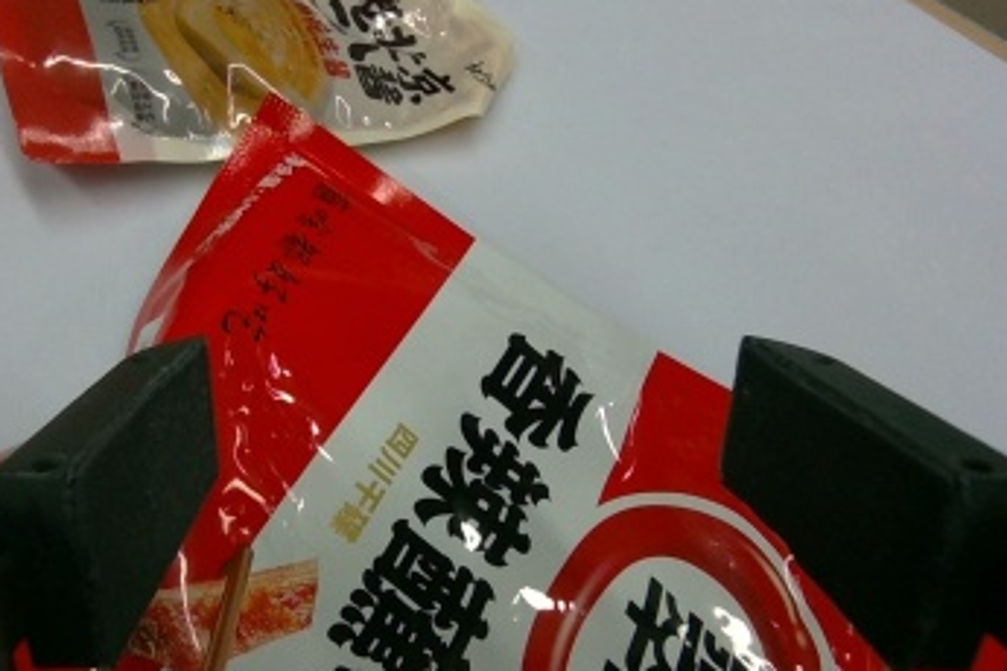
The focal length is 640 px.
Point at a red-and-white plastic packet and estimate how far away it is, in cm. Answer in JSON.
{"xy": [144, 59], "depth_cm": 16.7}
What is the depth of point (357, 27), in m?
0.22
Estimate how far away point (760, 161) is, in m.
0.23
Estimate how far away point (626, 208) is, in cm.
20.2
